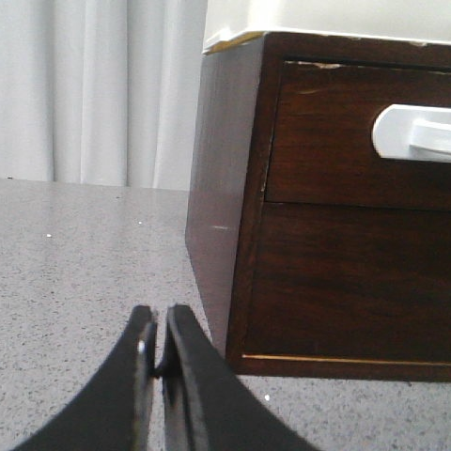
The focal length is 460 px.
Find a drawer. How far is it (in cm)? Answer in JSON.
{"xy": [326, 162], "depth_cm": 26.7}
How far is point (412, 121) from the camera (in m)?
0.259
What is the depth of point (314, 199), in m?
0.272
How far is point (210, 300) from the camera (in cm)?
35.6
